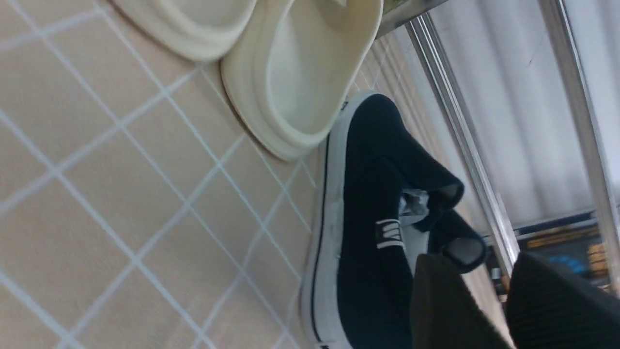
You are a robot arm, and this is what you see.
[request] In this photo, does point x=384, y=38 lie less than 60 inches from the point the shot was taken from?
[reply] Yep
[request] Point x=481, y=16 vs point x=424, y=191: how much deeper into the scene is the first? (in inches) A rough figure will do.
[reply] 15
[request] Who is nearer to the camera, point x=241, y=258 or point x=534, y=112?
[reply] point x=241, y=258
